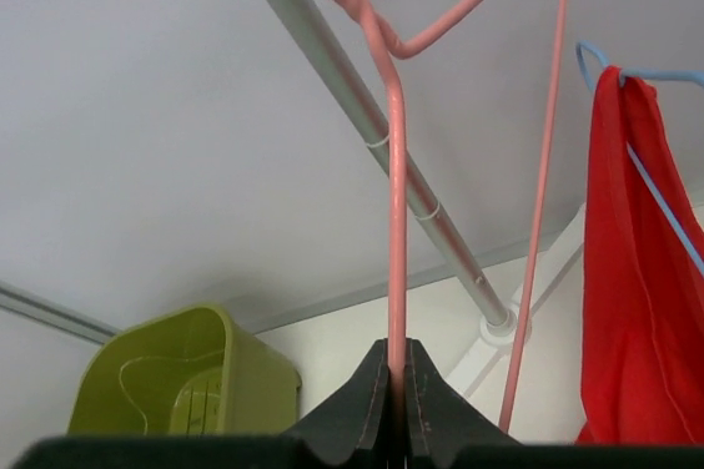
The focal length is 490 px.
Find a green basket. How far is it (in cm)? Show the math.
Location: (184, 373)
Endpoints: (88, 369), (293, 369)
Size in pixels = 293 - 88 = 205 px
True size ≈ 28.4 cm
Depth = focal length * true size / size in pixels = 490 * 28.4 / 205 = 67.9 cm
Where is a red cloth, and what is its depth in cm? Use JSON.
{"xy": [672, 371], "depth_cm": 34.8}
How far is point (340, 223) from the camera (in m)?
0.61
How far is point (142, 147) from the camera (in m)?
0.50
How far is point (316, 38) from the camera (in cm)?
25.8
